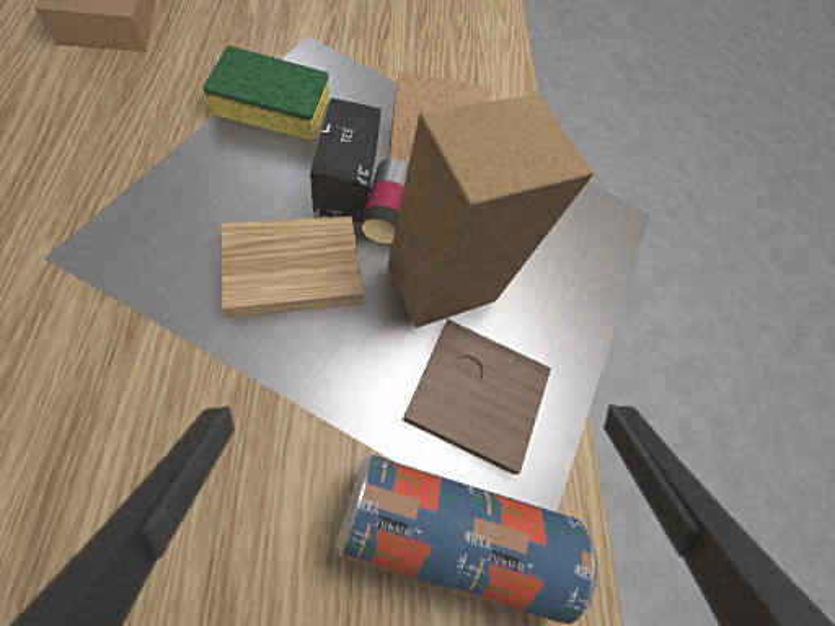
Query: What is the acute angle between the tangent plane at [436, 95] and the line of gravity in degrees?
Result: Approximately 43°
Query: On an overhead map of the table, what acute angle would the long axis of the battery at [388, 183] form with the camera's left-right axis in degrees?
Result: Approximately 80°
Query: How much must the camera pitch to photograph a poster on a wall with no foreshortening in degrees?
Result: Approximately 63°
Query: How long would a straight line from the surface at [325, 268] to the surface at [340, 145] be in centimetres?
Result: Approximately 9 cm
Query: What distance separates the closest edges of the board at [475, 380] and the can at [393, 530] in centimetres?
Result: Approximately 2 cm
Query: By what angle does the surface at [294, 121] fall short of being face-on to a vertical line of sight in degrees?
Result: Approximately 88°
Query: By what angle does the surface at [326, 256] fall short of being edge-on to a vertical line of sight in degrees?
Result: Approximately 90°
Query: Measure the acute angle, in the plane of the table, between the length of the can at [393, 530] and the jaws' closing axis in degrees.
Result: Approximately 16°
